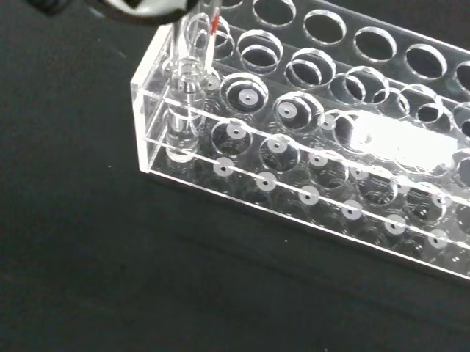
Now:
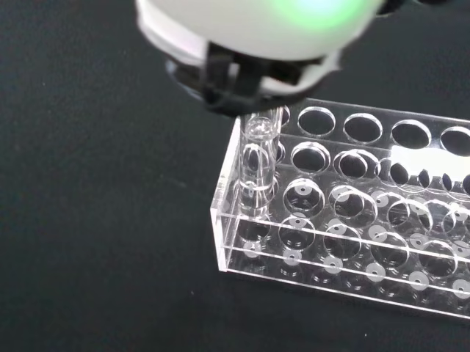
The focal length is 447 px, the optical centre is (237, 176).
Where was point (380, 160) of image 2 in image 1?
[336, 66]
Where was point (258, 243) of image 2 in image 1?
[188, 141]
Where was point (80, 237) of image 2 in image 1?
out of view
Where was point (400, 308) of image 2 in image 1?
[330, 235]
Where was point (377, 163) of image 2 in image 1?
[334, 68]
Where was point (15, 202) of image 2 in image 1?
out of view
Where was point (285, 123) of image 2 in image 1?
[236, 5]
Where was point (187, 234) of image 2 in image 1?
[113, 128]
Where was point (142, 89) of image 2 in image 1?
out of view
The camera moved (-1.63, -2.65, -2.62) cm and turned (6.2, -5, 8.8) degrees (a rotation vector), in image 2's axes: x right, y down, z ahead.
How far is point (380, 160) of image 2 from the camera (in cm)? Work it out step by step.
Same point in image 1: (336, 66)
Lens distortion: small
Corrected for the turn = (336, 66) rotated by (-6.2, 5, -8.8) degrees = (360, 97)
Shift in y = 97 - 160 = -63 px
Pixels from centre = 97 - 176 = -79 px
Depth = (focal length * move down - pixels from centre * move ahead) / shift = (447 * (-2.65) - (-79) * (-2.62)) / (-63) = (-1184.55 - 206.98) / (-63) = -1391.53 / (-63) = 22.1 cm
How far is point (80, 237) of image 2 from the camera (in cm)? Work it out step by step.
Same point in image 1: out of view, so can't triangulate
Depth: about 27.8 cm
